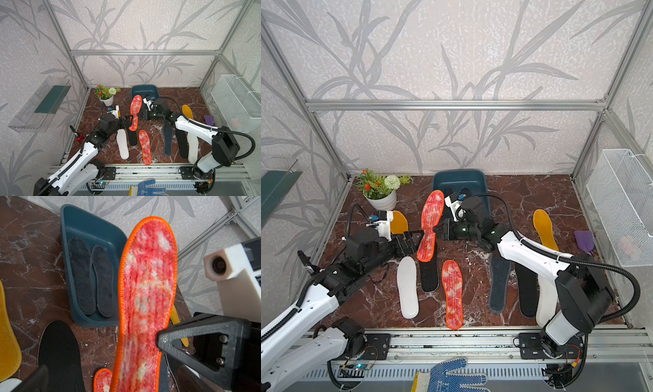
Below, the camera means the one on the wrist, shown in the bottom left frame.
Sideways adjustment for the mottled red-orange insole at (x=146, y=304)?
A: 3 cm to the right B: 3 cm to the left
A
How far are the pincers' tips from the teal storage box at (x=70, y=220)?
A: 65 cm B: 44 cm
B
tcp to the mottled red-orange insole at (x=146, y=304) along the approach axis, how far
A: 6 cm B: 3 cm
A
